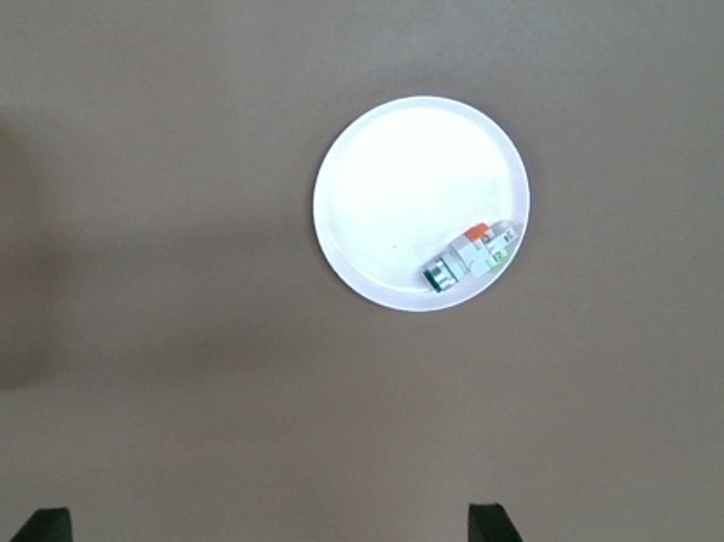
[INFO] true width of the plate near column 425, row 168 (cm): 18.5
[INFO] estimated depth of the plate near column 425, row 168 (cm): 58.0
